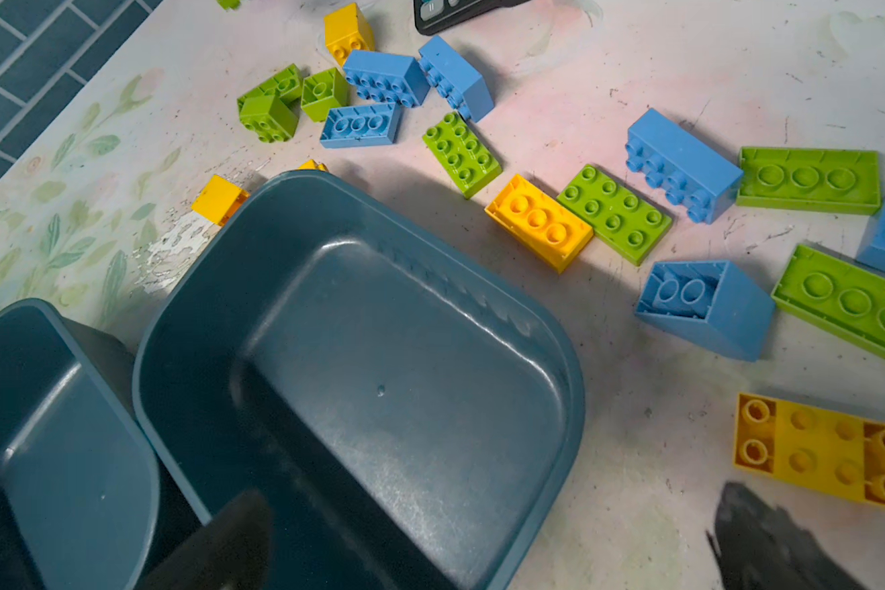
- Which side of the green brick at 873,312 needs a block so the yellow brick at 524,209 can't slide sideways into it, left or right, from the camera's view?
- Left.
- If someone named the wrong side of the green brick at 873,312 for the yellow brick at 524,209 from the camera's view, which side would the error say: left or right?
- Right.
